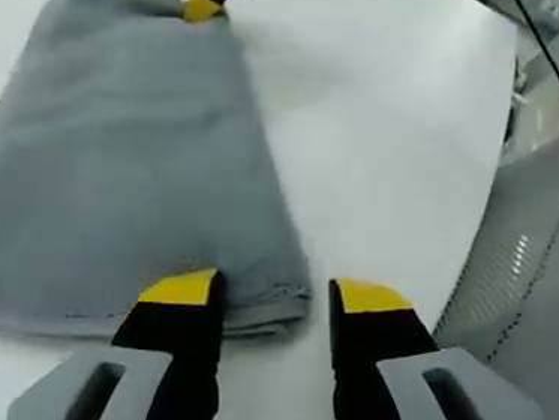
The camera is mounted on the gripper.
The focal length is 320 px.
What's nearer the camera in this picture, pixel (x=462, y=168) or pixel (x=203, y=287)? Pixel (x=203, y=287)
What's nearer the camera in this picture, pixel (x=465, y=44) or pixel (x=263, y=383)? Pixel (x=263, y=383)
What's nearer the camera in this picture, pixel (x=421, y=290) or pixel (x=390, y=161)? Pixel (x=421, y=290)
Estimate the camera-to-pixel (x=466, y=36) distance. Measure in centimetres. Roughly 49.0 cm
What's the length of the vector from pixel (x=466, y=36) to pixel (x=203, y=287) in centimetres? Roughly 66.5 cm
